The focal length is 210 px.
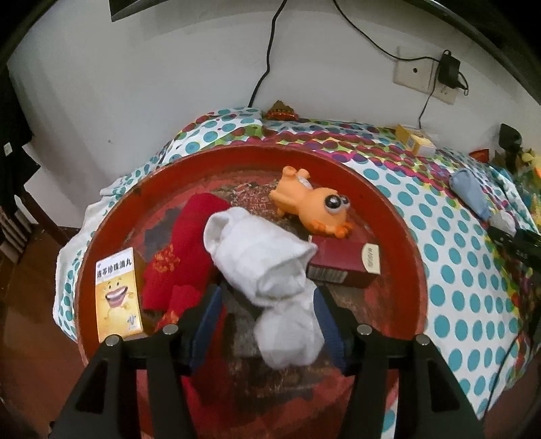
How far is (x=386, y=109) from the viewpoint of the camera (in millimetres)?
320

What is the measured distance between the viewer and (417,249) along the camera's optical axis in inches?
5.66

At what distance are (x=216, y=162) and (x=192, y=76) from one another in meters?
0.254

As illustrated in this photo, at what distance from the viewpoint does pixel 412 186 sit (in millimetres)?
245

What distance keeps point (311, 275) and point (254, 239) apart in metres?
0.062

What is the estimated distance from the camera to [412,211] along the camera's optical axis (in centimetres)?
21.7

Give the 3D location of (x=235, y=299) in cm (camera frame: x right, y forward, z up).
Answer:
(-2.7, 16.7, -5.6)

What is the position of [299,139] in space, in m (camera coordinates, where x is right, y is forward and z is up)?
(0.054, 0.318, 0.156)

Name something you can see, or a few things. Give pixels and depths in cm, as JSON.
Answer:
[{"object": "dark red box", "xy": [345, 267], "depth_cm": 14.9}, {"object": "loose white sock", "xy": [264, 267], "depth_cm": 11.5}, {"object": "red cloth", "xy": [183, 250], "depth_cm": 14.2}, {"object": "round red tray", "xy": [396, 219], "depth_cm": 16.4}]

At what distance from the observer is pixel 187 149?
0.983ft

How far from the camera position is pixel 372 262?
14.9cm

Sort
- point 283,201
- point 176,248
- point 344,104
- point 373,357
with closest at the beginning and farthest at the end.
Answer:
point 373,357 → point 176,248 → point 283,201 → point 344,104

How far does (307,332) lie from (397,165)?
0.296 m

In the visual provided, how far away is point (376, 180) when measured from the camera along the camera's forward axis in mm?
252

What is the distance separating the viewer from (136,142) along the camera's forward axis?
0.450 metres

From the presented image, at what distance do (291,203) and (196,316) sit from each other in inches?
5.10

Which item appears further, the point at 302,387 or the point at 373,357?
the point at 302,387

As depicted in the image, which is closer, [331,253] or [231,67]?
[331,253]
